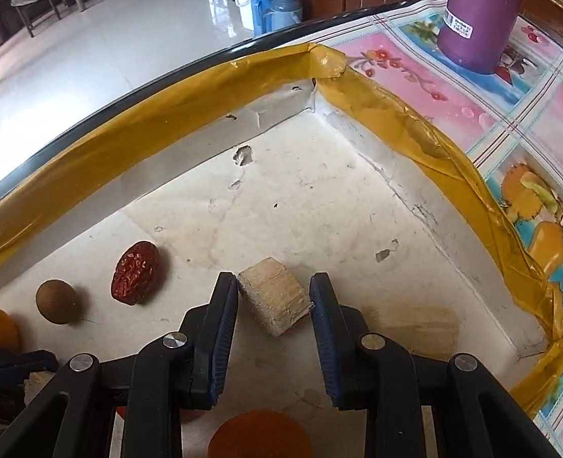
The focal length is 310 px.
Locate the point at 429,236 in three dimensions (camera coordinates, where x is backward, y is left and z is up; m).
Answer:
(-0.134, -0.069, -0.004)

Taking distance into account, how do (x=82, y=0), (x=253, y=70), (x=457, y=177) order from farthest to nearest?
1. (x=82, y=0)
2. (x=253, y=70)
3. (x=457, y=177)

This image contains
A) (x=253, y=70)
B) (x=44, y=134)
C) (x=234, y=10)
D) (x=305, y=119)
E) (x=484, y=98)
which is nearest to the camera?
(x=253, y=70)

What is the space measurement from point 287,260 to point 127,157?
8.8 cm

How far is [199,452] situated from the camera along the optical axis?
0.102m

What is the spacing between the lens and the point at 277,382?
0.116 meters

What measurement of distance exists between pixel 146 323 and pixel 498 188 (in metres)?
0.200

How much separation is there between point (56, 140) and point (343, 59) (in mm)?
204

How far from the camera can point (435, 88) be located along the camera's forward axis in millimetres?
191

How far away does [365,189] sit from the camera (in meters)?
0.147

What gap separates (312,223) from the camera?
0.469ft

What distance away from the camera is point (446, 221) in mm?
124

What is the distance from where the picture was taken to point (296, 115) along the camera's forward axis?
0.166 m

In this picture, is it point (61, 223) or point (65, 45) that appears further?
point (65, 45)

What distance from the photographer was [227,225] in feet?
0.474

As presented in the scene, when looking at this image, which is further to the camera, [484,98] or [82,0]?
[82,0]

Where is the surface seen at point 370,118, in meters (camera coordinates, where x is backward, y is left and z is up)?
(-0.131, -0.041, 0.049)

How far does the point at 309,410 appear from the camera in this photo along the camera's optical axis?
0.110 meters

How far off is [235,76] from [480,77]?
20.8 cm

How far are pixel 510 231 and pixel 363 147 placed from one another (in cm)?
8.1

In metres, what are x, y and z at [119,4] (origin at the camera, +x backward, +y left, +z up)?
(-2.034, 1.482, 2.029)

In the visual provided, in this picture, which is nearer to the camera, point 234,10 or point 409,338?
point 409,338

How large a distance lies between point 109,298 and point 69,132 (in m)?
0.136
